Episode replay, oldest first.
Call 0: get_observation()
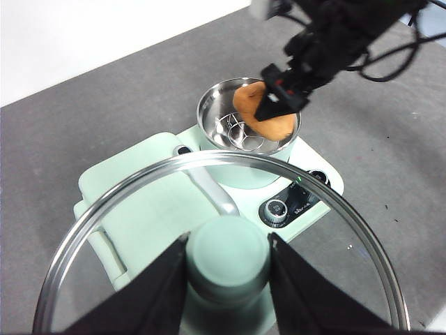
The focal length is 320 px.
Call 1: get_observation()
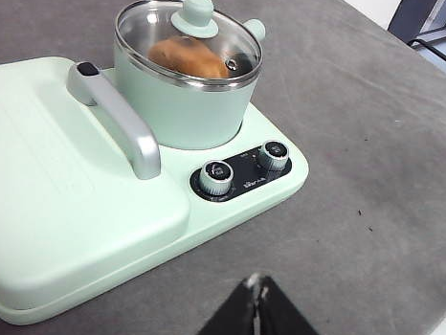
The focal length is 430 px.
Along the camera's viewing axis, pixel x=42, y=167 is 14.9 in out.
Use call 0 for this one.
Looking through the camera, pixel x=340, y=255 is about 19.7 in away.
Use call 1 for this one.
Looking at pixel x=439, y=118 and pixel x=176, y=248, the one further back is pixel x=439, y=118.
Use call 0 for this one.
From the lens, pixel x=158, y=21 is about 29.6 in away.
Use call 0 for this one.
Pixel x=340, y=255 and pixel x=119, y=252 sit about 13.0 in from each other.
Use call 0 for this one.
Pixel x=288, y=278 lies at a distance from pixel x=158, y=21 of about 30.9 in.
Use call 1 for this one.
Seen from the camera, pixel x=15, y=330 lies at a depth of 14.4 in.
